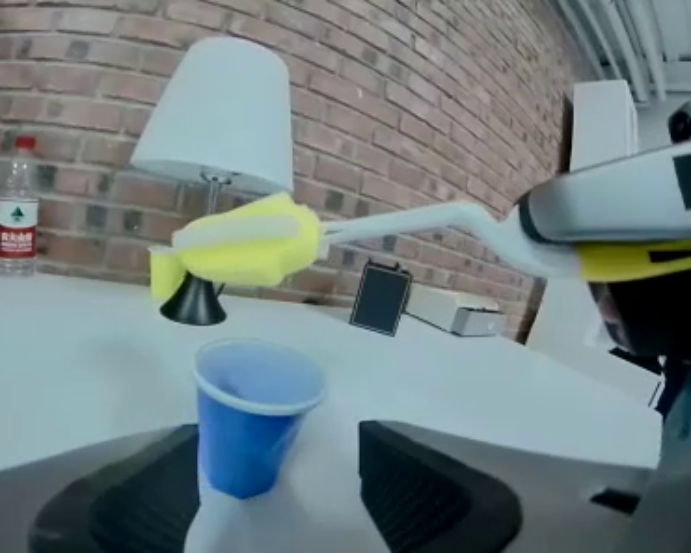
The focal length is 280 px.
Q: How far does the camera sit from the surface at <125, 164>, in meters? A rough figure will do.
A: The surface at <125, 164> sits 0.36m from the camera.
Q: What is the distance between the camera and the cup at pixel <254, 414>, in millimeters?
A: The camera sees the cup at pixel <254, 414> at a depth of 105mm.
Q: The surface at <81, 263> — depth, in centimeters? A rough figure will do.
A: Along the camera's viewing axis, the surface at <81, 263> is 35cm out.
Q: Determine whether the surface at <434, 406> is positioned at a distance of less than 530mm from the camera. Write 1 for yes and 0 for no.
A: 1
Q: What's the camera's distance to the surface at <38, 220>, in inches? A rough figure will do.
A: The camera sees the surface at <38, 220> at a depth of 11in.
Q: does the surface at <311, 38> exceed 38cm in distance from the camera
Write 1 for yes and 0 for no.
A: 1
